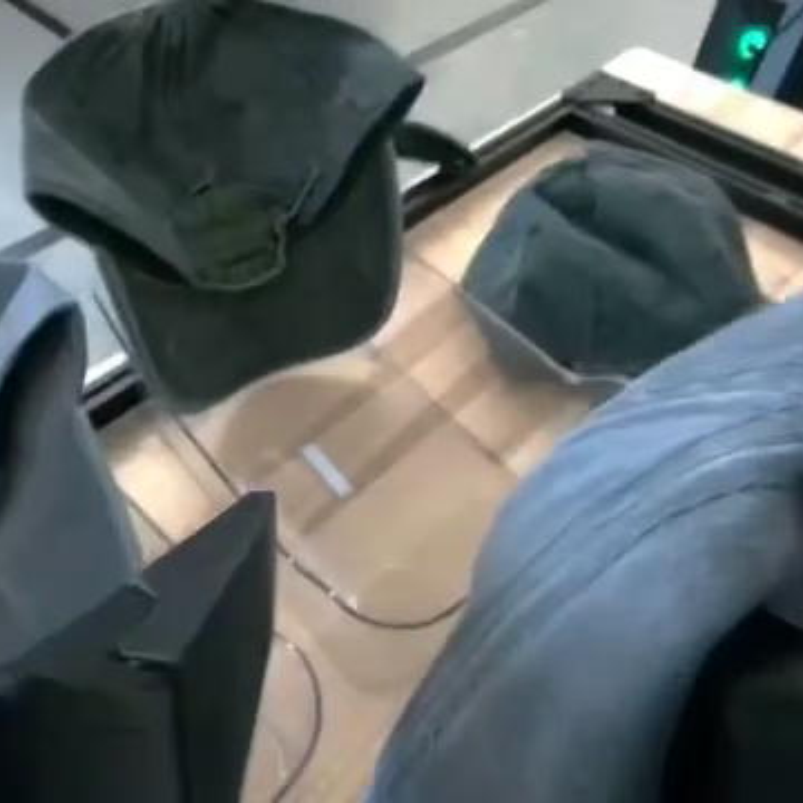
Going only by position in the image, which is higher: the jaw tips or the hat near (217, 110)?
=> The hat near (217, 110).
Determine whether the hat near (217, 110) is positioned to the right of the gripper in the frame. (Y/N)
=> N.
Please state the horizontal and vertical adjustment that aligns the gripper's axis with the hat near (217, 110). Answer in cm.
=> 8.1 to the left / 7.4 up
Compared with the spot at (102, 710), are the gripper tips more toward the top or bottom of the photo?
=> Top.
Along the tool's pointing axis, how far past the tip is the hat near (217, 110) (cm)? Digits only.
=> 33.0
